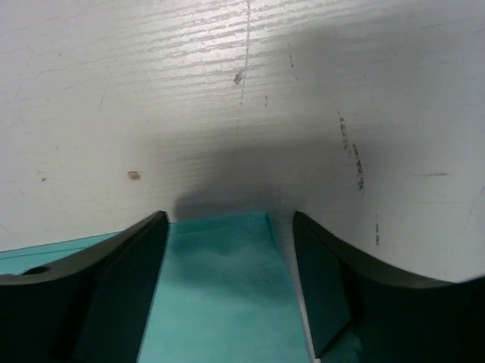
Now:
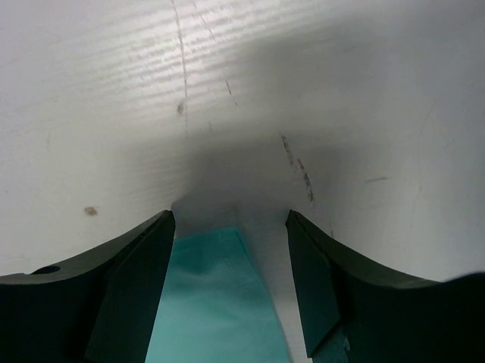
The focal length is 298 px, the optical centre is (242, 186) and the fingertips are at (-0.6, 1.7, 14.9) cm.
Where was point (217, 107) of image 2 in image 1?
[276, 79]
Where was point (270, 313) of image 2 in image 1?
[292, 301]
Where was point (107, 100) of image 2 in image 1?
[164, 64]
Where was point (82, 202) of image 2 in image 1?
[127, 166]
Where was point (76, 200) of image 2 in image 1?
[121, 163]
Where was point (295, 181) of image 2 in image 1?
[346, 167]
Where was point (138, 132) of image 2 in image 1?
[191, 99]
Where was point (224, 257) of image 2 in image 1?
[250, 241]
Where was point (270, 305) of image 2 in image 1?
[292, 292]
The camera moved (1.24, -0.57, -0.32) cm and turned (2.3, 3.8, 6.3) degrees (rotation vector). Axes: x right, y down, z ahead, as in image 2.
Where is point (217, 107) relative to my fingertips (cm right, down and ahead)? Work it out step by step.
Match in image 1: (276, 79)
Lens distortion: small
Corrected for the turn = (276, 79) rotated by (-2.3, -3.8, -6.3) degrees = (245, 91)
Shift in x = 245 - 217 = 28 px
Pixels from centre = 245 - 242 = 3 px
Depth = (focal length × move right - pixels from centre × move ahead) / shift = (298 × 1.24 - 3 × (-0.32)) / 28 = (369.52 - (-0.96)) / 28 = 370.48 / 28 = 13.2 cm
Right of the camera = (x - centre x) × depth / focal length = (217 - 242) × 13.2 / 298 = -1.1 cm
Down from the camera = (y - centre y) × depth / focal length = (107 - 186) × 13.2 / 298 = -3.5 cm
Offset = (right, down, depth) - fingertips = (-1.1, -3.5, 13.2) - (-0.6, 1.7, 14.9) = (-0.5, -5.2, -1.7) cm
Would the fingertips close on that exact spot? no
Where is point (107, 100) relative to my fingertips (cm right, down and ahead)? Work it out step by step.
Match in image 1: (164, 64)
Lens distortion: small
Corrected for the turn = (164, 64) rotated by (-2.3, -3.8, -6.3) degrees = (131, 86)
Shift in x = 131 - 107 = 24 px
Pixels from centre = 131 - 242 = -111 px
Depth = (focal length × move right - pixels from centre × move ahead) / shift = (298 × 1.24 - (-111) × (-0.32)) / 24 = (369.52 - 35.52) / 24 = 334 / 24 = 13.9 cm
Right of the camera = (x - centre x) × depth / focal length = (107 - 242) × 13.9 / 298 = -6.3 cm
Down from the camera = (y - centre y) × depth / focal length = (100 - 186) × 13.9 / 298 = -4.0 cm
Offset = (right, down, depth) - fingertips = (-6.3, -4.0, 13.9) - (-0.6, 1.7, 14.9) = (-5.7, -5.7, -1.0) cm
Would the fingertips close on that exact spot? no
